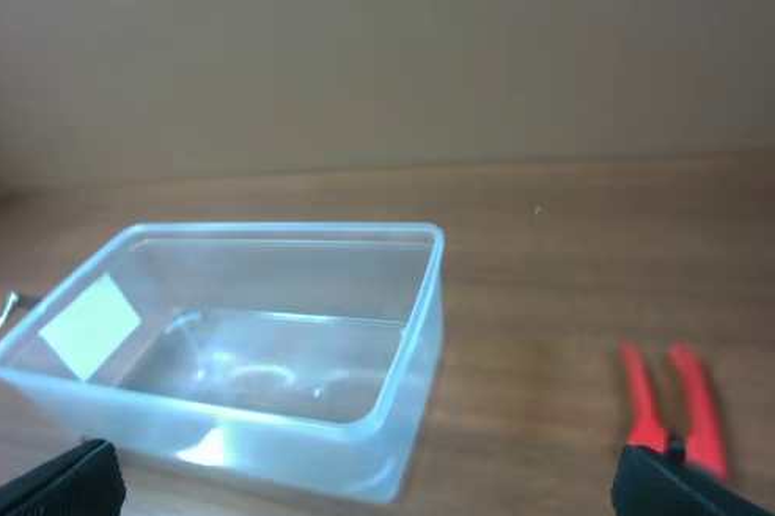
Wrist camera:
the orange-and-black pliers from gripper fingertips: 11.1 inches.
